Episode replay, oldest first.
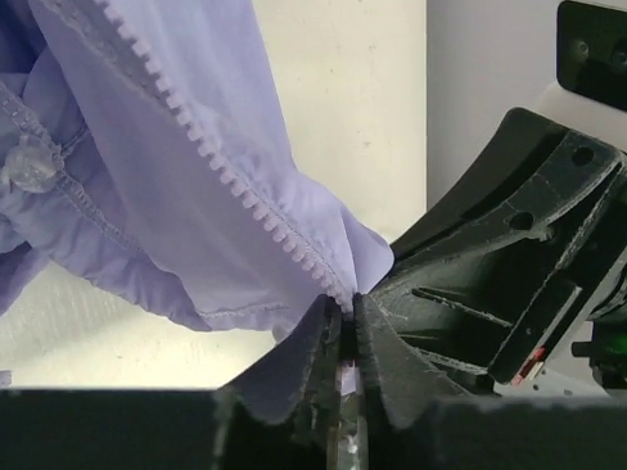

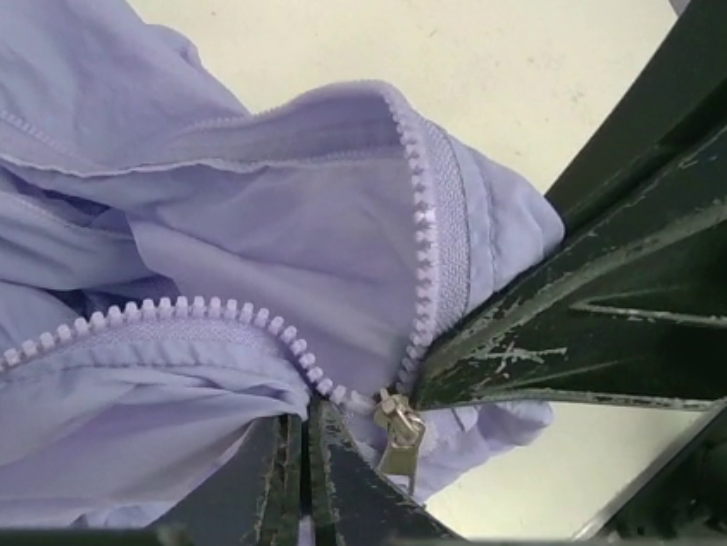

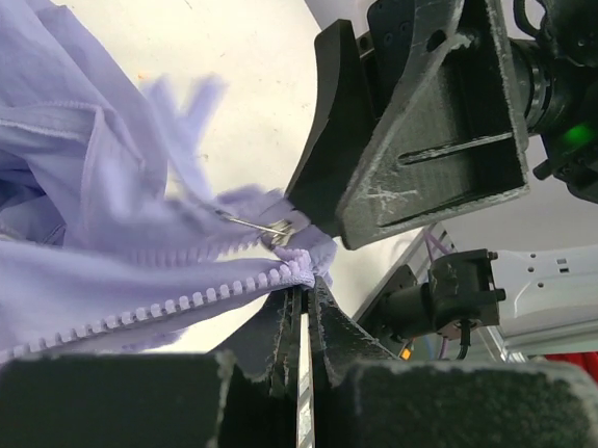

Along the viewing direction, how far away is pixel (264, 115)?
about 50.3 centimetres
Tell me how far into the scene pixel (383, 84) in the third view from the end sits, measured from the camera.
about 53.2 centimetres
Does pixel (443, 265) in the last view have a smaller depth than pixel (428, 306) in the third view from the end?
no
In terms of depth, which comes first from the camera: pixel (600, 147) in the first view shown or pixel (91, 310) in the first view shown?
pixel (600, 147) in the first view shown
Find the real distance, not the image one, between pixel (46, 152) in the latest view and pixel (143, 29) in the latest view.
about 25.0 centimetres
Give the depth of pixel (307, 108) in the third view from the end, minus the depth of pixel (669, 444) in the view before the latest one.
-9.1 centimetres
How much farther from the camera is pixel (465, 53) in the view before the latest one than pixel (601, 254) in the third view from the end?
33.1 centimetres
